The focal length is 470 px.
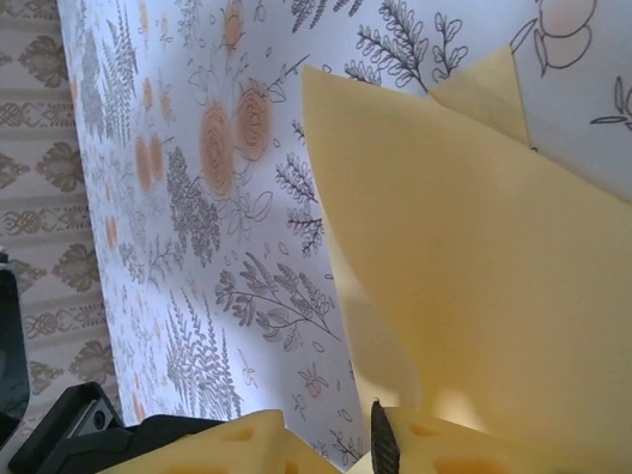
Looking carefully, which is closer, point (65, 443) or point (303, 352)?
point (65, 443)

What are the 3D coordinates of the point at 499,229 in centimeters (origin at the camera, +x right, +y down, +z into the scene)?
(3.3, -0.1, 8.4)

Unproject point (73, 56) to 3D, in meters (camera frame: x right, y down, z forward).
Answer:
(-0.286, -0.212, 0.559)

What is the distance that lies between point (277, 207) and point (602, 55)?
0.377 feet

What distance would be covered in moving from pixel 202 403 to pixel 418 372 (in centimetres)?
22.1

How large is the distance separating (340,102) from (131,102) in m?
0.27

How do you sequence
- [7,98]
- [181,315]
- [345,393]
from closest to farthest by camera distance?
[345,393]
[181,315]
[7,98]

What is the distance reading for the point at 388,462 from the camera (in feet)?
0.25

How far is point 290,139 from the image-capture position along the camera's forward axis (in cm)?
15.4

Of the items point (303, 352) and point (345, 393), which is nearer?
point (345, 393)

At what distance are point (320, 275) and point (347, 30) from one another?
7.1 cm

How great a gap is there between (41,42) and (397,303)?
2.343 ft

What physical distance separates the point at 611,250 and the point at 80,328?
2.366ft

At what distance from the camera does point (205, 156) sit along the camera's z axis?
0.23 m

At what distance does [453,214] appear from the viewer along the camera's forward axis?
9.3 cm

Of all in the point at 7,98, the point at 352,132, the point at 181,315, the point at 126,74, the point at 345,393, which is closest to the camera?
the point at 352,132

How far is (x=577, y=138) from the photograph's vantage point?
0.07 metres

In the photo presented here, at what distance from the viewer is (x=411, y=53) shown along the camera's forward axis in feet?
0.34

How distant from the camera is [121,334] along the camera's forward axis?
0.55m

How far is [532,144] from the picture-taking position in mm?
82

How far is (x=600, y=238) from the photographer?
7.1cm

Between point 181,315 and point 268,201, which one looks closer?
point 268,201

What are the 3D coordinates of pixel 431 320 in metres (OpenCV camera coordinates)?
(0.025, 0.018, 0.101)
